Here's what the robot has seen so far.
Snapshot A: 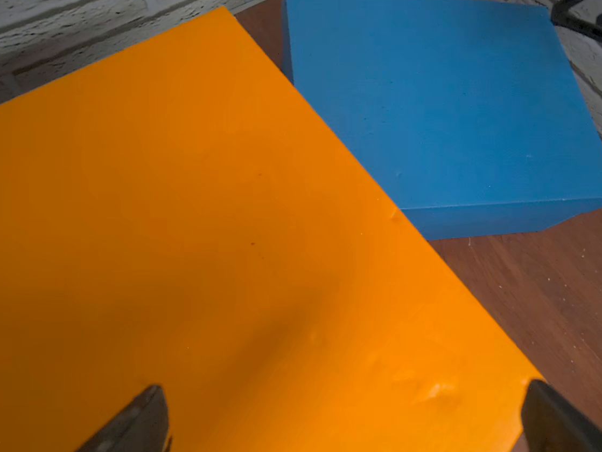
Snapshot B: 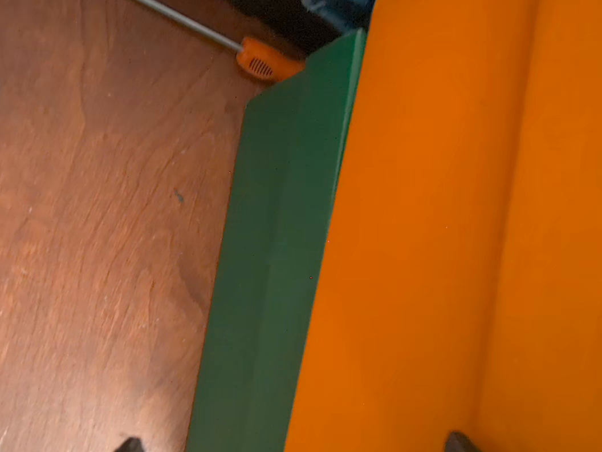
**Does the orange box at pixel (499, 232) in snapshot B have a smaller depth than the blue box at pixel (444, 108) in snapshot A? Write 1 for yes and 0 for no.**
1

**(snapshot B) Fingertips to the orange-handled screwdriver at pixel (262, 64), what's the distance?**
23.0 cm.

